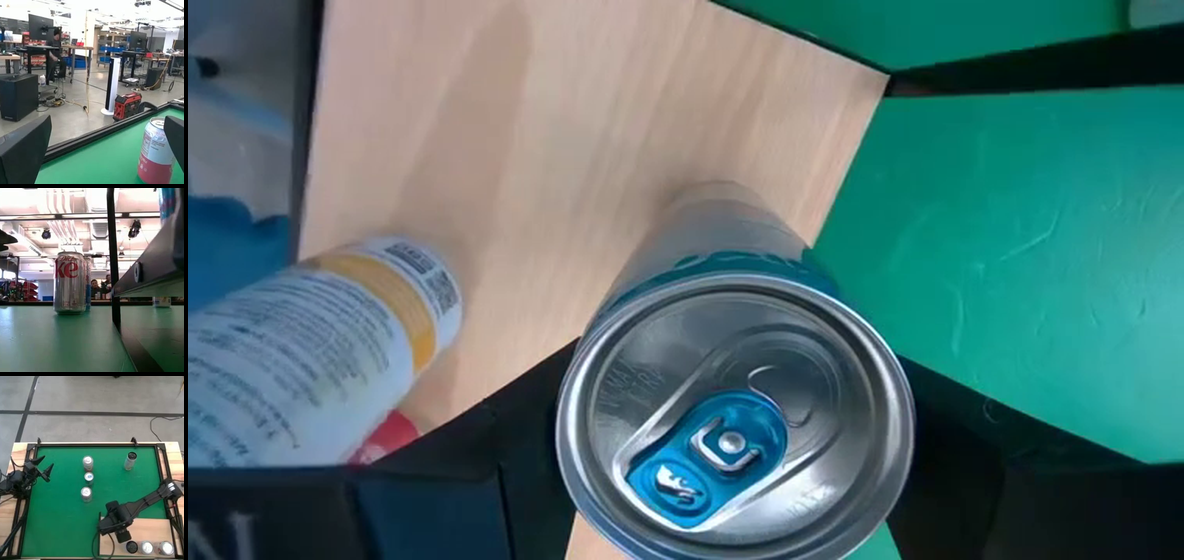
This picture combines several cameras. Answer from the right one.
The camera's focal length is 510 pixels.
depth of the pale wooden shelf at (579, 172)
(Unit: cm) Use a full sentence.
The pale wooden shelf at (579, 172) has a depth from the camera of 19.5 centimetres.
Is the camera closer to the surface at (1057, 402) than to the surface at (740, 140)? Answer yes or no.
No
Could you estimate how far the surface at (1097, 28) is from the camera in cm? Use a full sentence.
The depth of the surface at (1097, 28) is 22.6 centimetres.
